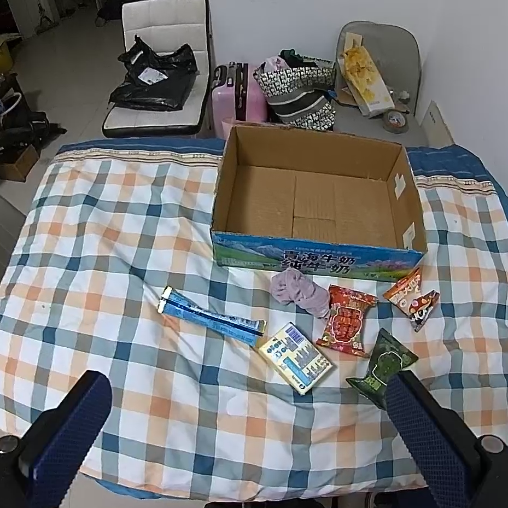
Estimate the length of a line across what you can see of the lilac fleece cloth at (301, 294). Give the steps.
True size ≈ 10.8 cm
Opposite edges: (273, 276), (328, 312)
Size in the image = √((328 − 273)² + (312 − 276)²) = 66 px
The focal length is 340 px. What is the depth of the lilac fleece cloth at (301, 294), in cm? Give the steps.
Distance from the camera = focal length × true size ÷ size in the image = 340 × 10.8 ÷ 66 = 55.6 cm
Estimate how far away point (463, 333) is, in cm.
52.1
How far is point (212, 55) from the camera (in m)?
1.293
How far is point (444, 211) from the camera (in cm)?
61.0
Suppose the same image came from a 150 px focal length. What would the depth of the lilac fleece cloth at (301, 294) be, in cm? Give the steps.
Distance from the camera = focal length × true size ÷ size in the image = 150 × 10.8 ÷ 66 = 24.5 cm
